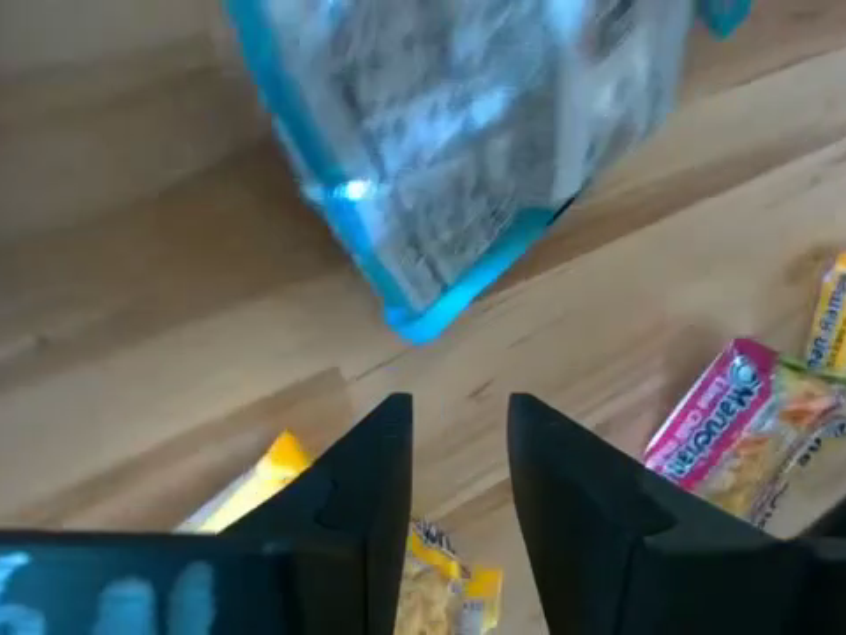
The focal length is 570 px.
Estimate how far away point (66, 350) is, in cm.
14.5
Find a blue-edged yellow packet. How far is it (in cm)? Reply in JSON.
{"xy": [450, 590], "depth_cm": 20.9}
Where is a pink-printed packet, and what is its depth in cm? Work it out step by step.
Position in the image: (758, 406)
Edges: (696, 381), (792, 456)
Span in pixels = sqrt((792 - 696)^2 + (456 - 381)^2) = 122 px
Actual span: about 5.9 cm
Depth = focal length * actual span / span in pixels = 570 * 5.9 / 122 = 27.6 cm
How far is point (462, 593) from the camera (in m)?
0.215
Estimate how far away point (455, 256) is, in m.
0.161
